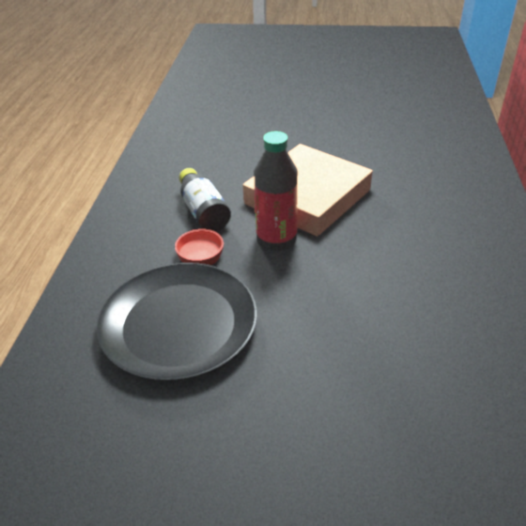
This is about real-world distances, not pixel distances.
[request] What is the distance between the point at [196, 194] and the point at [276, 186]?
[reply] 153 mm.
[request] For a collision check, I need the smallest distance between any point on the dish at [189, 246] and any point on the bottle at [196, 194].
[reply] 10 mm.
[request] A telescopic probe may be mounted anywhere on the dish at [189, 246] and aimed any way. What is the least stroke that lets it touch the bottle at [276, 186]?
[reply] 51 mm.
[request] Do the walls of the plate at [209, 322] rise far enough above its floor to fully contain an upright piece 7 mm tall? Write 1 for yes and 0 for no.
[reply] 1
